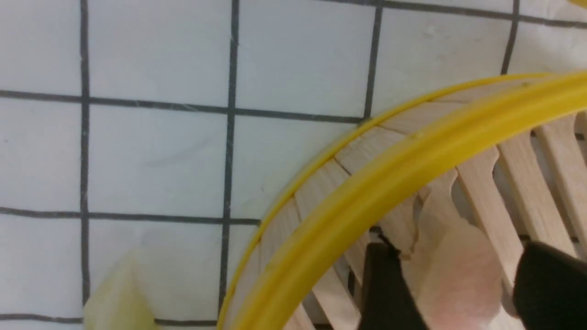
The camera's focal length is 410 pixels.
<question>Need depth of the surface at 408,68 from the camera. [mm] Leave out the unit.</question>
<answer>146</answer>
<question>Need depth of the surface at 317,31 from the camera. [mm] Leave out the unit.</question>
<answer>141</answer>
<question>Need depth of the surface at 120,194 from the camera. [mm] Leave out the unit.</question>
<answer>144</answer>
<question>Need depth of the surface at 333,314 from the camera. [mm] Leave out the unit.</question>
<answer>132</answer>
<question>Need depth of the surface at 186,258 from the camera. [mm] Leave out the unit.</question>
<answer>150</answer>
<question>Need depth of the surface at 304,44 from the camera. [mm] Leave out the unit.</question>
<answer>141</answer>
